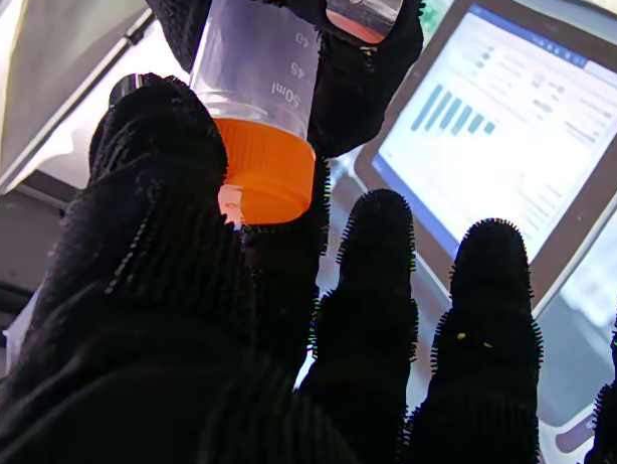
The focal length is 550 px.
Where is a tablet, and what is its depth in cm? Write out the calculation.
Location: (537, 110)
Edge pixels: (432, 273), (584, 31)
Span in pixels = sqrt((584 - 432)**2 + (273 - 31)**2) = 286 px
True span ~ 38.4 cm
Distance from the camera = focal length * true span / span in pixels = 550 * 38.4 / 286 = 73.8 cm
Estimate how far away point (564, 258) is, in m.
0.62
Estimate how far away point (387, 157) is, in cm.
85.5
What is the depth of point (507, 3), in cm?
83.7
